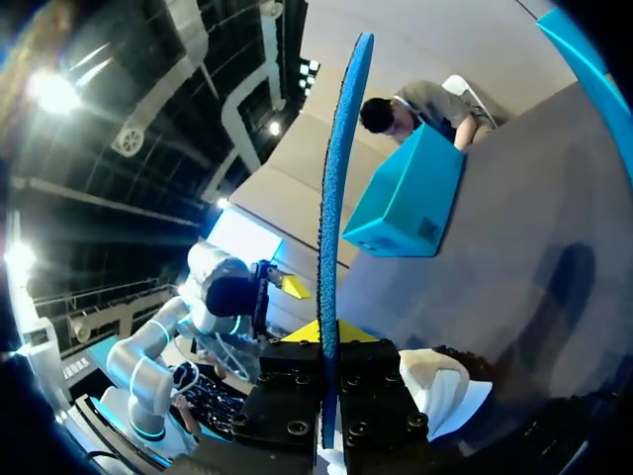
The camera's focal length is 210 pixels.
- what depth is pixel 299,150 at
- 229.3 centimeters.
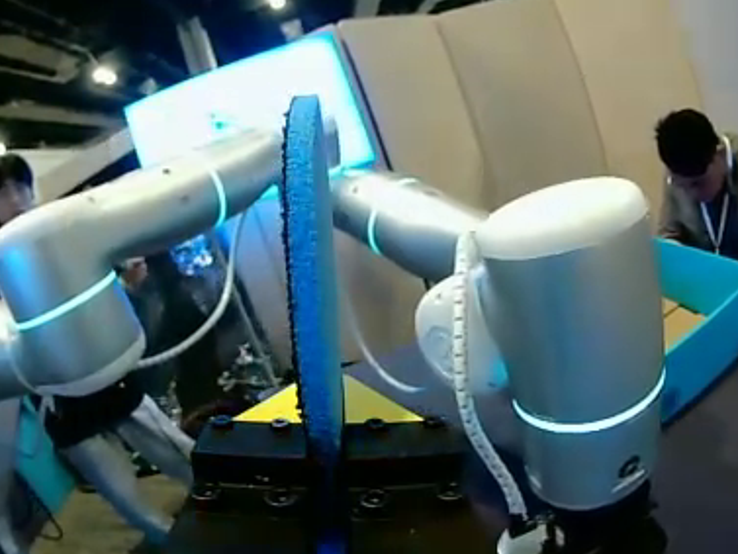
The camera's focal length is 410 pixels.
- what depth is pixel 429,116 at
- 204.1 centimeters.
